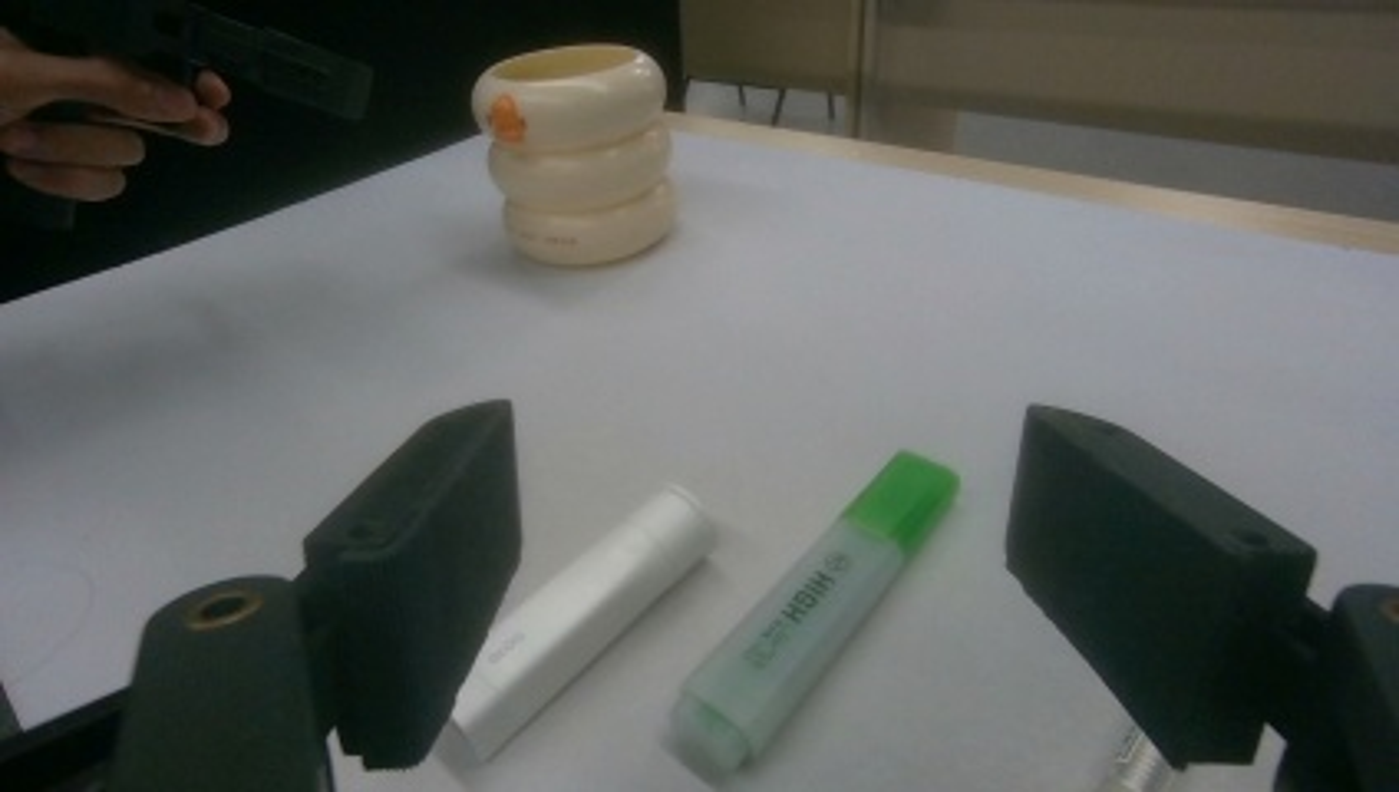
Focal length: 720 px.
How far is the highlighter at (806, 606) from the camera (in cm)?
18.8
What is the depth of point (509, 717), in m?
0.183
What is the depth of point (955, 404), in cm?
28.2
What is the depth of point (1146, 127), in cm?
146.1
